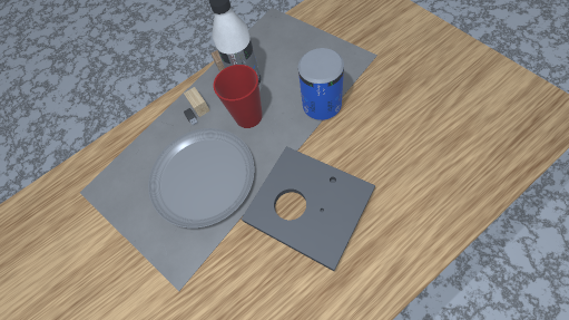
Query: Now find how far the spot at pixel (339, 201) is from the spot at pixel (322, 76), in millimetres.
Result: 198
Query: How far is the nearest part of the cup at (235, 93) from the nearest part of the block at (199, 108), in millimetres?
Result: 52
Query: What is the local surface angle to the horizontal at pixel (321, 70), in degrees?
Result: 0
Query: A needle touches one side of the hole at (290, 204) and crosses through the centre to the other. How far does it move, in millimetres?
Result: 53
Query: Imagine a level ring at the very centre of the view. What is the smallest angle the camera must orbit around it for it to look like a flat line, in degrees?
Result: 62
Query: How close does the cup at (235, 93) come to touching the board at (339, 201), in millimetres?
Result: 80
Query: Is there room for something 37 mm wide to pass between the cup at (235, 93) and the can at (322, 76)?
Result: Yes.
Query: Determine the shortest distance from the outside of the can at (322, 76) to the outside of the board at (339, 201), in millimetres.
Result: 78
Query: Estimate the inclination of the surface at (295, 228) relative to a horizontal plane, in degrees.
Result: 0
